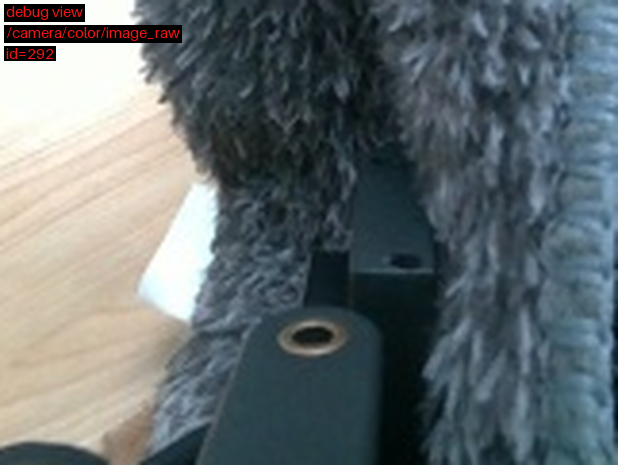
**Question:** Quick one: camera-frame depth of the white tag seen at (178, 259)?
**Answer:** 27.1 centimeters

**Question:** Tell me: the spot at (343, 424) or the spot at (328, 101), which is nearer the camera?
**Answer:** the spot at (343, 424)

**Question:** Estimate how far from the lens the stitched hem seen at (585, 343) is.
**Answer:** 7.0 centimeters

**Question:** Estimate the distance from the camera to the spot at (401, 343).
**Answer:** 8.4 centimeters

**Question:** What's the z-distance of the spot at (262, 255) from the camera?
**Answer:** 12.7 centimeters

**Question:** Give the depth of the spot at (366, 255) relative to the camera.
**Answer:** 8.6 centimeters

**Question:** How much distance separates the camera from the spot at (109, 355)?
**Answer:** 25.3 centimeters

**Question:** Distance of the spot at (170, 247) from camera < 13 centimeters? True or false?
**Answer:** false

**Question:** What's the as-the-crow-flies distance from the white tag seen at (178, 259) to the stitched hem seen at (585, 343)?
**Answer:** 21.1 centimeters

